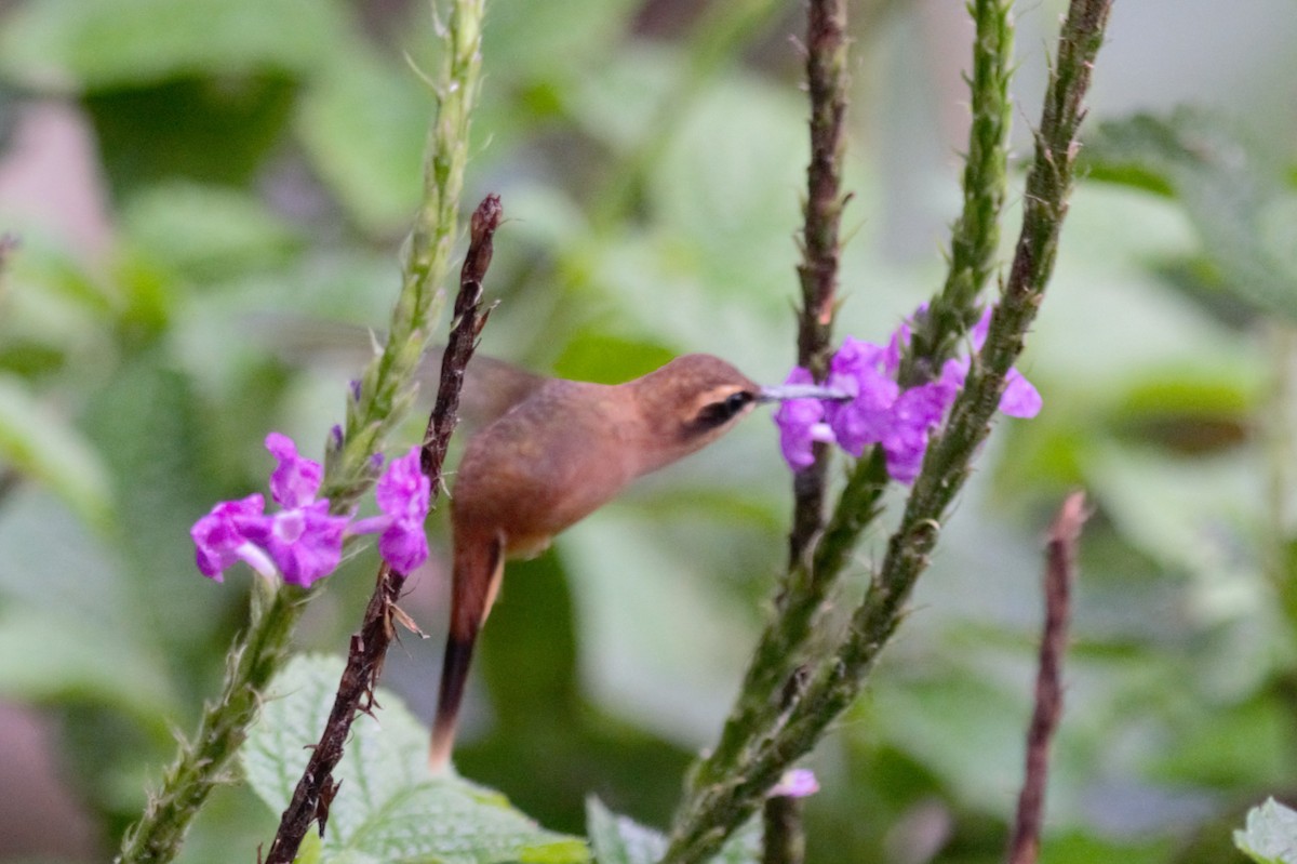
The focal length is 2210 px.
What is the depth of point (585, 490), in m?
0.310
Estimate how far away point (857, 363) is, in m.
0.299
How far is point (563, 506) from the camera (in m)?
0.309
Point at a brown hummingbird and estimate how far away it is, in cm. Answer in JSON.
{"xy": [569, 475], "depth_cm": 30.8}
